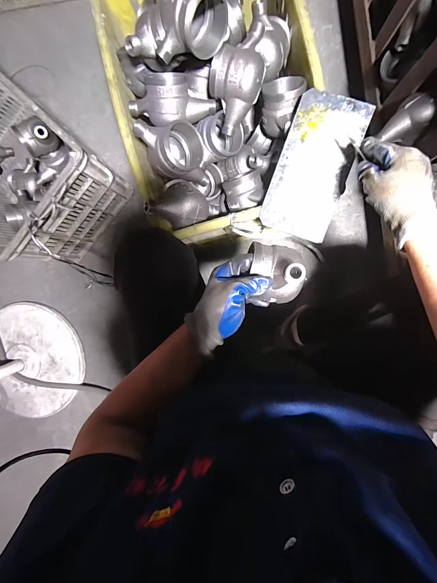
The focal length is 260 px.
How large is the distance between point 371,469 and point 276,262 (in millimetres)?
237

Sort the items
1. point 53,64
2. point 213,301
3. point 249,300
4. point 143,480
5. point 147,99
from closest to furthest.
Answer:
point 143,480
point 213,301
point 249,300
point 147,99
point 53,64

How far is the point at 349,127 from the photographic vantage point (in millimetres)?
437

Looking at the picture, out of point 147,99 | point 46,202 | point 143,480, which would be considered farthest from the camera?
point 46,202

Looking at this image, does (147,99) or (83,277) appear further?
(83,277)

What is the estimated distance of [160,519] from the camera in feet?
0.544

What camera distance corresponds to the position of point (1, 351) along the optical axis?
82.0 cm

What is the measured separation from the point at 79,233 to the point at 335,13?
0.904 meters

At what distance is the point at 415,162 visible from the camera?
1.033 feet

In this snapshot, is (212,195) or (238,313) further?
(212,195)

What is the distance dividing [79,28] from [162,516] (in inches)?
41.46

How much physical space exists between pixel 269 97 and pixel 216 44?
0.120 m

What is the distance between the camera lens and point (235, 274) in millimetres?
351

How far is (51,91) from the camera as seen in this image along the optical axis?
784mm

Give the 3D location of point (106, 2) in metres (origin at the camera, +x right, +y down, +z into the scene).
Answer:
(-0.212, -0.543, 0.490)

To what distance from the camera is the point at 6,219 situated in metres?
0.699

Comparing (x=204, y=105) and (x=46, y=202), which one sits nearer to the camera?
(x=204, y=105)

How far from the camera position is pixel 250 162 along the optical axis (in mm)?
517

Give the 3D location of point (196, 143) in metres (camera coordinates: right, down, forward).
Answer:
(-0.040, -0.264, 0.464)

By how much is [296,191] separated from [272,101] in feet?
0.583

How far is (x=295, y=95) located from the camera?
474 mm

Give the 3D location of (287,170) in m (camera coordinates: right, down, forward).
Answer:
(0.119, -0.210, 0.451)

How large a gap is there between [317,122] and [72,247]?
0.697m
